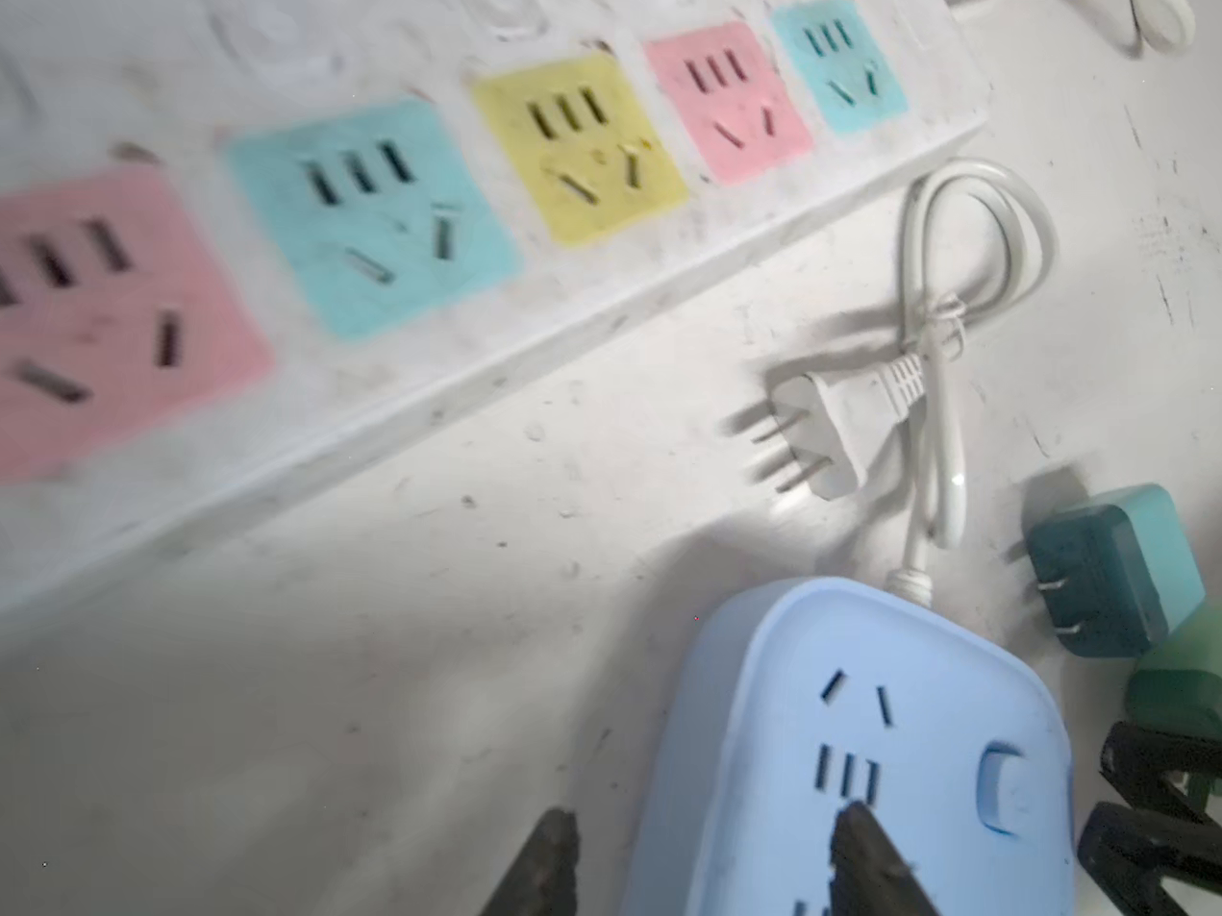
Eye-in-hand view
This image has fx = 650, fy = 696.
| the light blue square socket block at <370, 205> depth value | 10.7 cm |
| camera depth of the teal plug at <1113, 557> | 19.3 cm |
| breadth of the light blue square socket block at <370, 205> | 3.4 cm |
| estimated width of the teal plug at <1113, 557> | 4.9 cm |
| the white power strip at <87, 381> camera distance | 8.5 cm |
